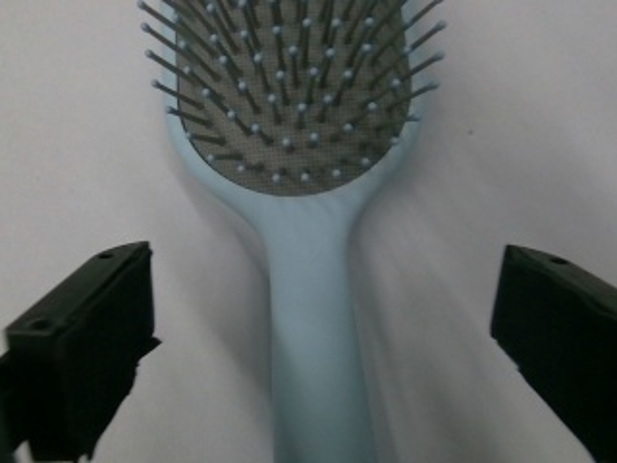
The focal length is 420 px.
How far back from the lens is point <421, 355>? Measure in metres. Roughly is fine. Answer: 0.12
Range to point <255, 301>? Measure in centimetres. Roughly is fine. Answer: 12
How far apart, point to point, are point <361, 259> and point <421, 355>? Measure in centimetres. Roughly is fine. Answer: 3
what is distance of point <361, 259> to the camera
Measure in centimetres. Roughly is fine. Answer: 13
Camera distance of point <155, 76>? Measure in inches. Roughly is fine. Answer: 5
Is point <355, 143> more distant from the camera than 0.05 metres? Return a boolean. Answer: true
